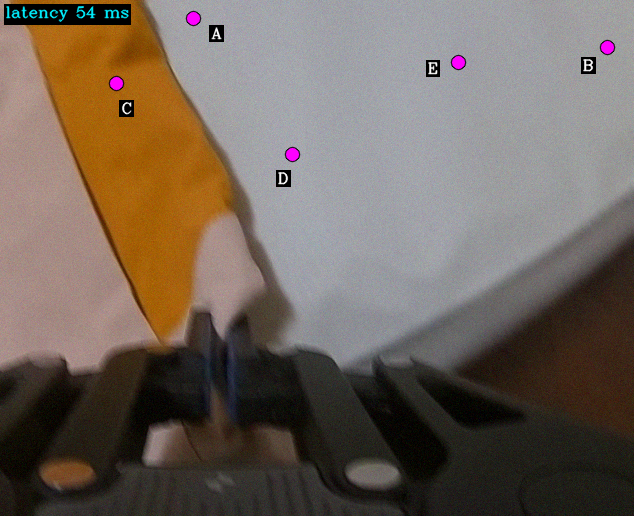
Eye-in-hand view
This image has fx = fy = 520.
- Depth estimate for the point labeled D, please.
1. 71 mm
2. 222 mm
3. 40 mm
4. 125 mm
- 2. 222 mm
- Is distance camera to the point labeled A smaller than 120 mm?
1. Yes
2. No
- 2. No
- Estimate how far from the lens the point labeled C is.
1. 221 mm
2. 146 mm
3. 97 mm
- 1. 221 mm
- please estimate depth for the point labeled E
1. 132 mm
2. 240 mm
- 2. 240 mm
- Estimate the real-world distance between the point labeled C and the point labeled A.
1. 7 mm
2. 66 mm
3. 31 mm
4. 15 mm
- 2. 66 mm
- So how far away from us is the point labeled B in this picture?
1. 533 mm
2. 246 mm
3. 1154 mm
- 2. 246 mm
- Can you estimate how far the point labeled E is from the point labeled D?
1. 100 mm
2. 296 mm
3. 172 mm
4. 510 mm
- 1. 100 mm
